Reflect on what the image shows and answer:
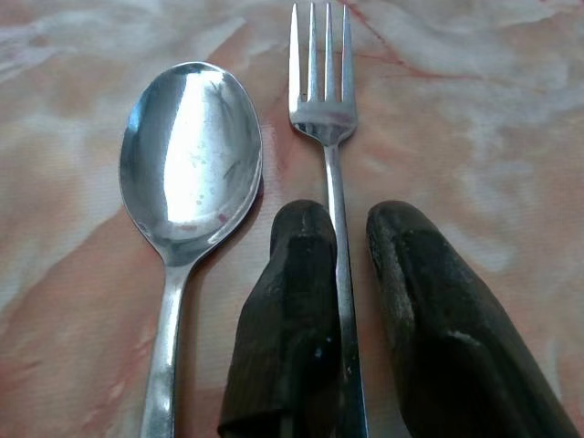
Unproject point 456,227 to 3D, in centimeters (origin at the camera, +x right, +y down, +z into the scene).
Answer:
(5.0, 0.3, 11.1)

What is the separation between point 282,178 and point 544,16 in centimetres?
15.1

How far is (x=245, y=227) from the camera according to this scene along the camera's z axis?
0.348 feet

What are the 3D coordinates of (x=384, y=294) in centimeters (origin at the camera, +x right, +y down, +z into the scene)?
(2.0, 1.7, 8.0)

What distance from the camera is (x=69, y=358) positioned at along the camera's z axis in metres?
0.088

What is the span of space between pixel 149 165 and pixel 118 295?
36mm

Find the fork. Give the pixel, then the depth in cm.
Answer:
(329, 137), 12.2 cm

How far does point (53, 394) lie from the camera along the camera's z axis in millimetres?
84

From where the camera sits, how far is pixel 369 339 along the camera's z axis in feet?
0.298

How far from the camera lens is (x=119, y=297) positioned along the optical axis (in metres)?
0.096

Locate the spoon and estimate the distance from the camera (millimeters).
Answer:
(189, 164), 102 millimeters

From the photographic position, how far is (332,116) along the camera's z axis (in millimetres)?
127

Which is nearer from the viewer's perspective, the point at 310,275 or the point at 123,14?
the point at 310,275

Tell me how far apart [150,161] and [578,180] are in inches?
5.37

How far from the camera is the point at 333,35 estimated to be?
15.2cm

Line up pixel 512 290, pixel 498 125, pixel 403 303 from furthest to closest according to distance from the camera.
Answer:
pixel 498 125 → pixel 512 290 → pixel 403 303

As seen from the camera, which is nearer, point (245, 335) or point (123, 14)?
point (245, 335)

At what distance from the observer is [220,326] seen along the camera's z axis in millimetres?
93

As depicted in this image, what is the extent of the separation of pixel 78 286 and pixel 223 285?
0.126 feet
